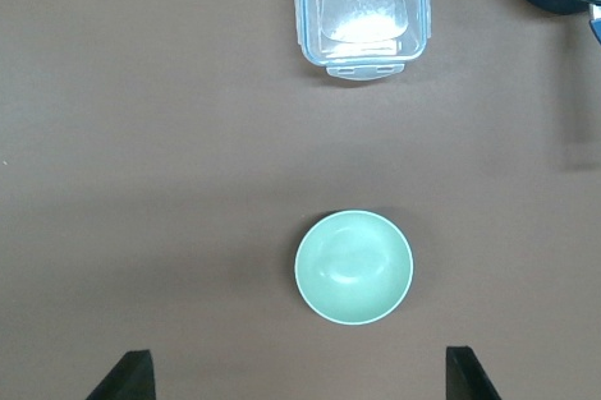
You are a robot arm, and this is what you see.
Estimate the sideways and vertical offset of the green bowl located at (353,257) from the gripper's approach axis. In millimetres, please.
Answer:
right 40 millimetres and down 90 millimetres
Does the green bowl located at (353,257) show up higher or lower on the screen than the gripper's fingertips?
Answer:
higher
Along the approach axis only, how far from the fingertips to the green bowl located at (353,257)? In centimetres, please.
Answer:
43.6 centimetres
